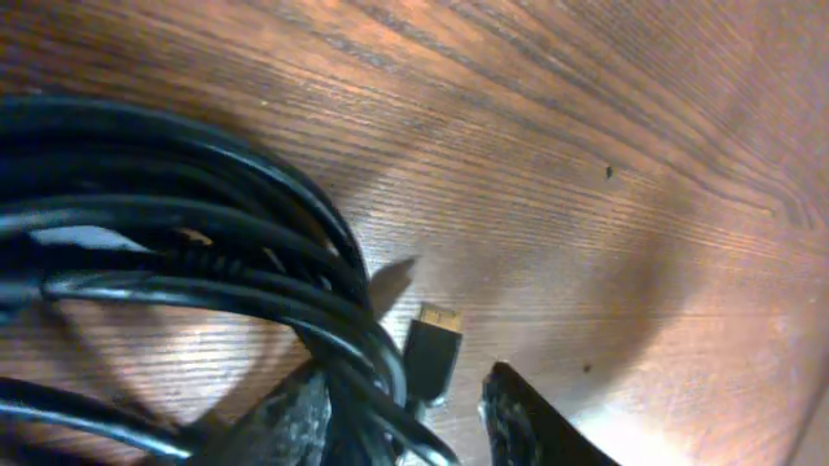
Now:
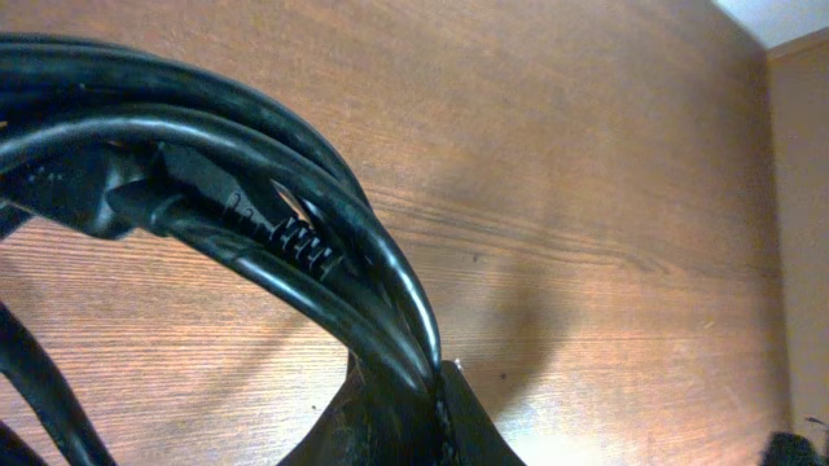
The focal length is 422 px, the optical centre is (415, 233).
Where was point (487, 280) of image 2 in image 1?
[615, 214]
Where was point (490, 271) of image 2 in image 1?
[623, 198]
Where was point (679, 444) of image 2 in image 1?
[730, 432]
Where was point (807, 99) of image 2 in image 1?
out of view
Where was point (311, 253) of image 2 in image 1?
on the gripper
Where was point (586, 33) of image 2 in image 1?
out of view
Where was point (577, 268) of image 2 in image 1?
[728, 209]
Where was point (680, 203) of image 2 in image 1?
out of view
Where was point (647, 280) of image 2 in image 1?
[789, 236]
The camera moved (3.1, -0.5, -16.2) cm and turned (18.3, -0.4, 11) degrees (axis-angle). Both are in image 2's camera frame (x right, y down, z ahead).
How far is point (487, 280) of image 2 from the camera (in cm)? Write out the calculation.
In image 1: (615, 214)
Lens distortion: small
Corrected for the turn = (615, 214) rotated by (-18.3, 0.4, -11) degrees = (629, 311)
Parallax in x = 629 − 487 = 142 px
Pixels from centre = 629 − 415 = 214 px
Depth = (focal length × move right − pixels from centre × move ahead) / parallax = (422 × 3.1 − 214 × (-16.2)) / 142 = (1308.2 − (-3466.8)) / 142 = 4775 / 142 = 33.6 cm
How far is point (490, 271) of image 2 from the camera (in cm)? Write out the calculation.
In image 1: (623, 198)
Lens distortion: small
Corrected for the turn = (623, 198) rotated by (-18.3, 0.4, -11) degrees = (631, 293)
Parallax in x = 631 − 490 = 141 px
Pixels from centre = 631 − 415 = 216 px
Depth = (focal length × move right − pixels from centre × move ahead) / parallax = (422 × 3.1 − 216 × (-16.2)) / 141 = (1308.2 − (-3499.2)) / 141 = 4807.4 / 141 = 34.1 cm
